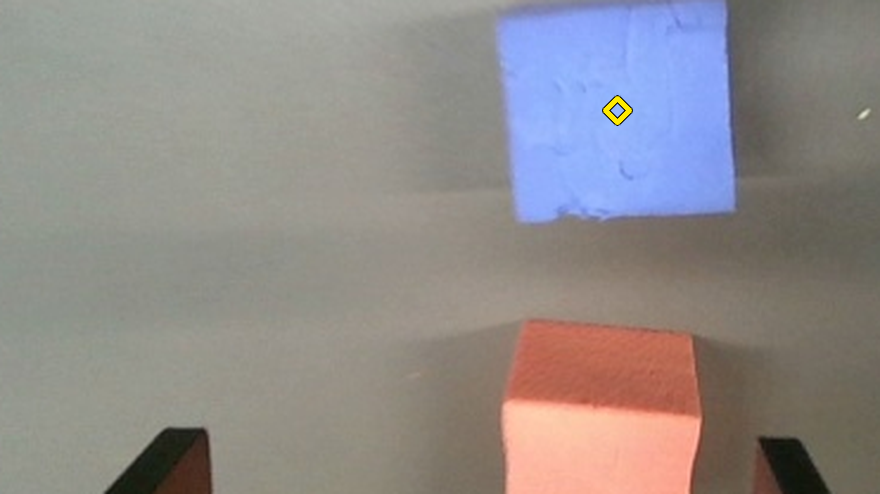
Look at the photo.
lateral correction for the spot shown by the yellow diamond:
right
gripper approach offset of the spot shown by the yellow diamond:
89 mm
